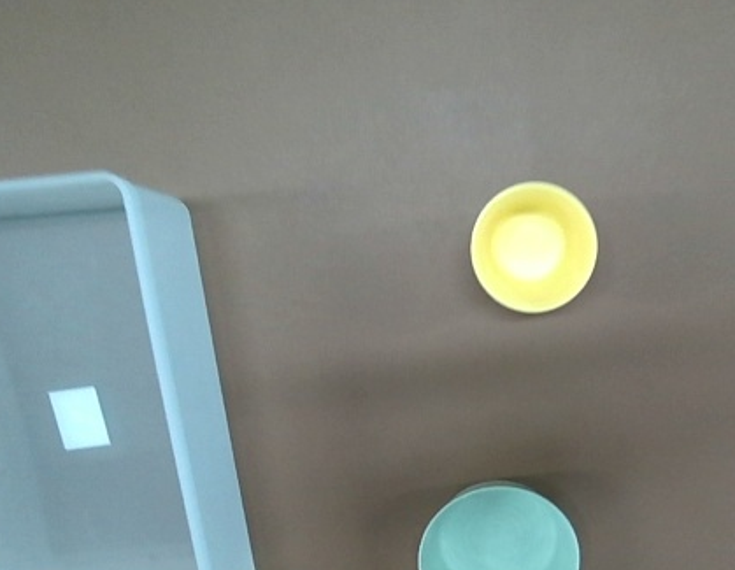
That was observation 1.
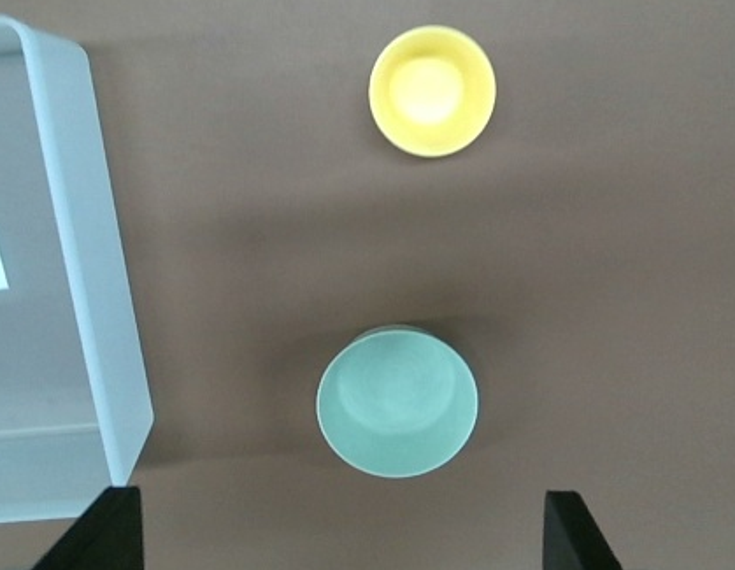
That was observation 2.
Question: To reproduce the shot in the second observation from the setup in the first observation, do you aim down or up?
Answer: down

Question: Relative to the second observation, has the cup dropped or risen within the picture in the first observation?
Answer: dropped

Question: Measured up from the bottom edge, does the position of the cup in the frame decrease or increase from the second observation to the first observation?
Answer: decrease

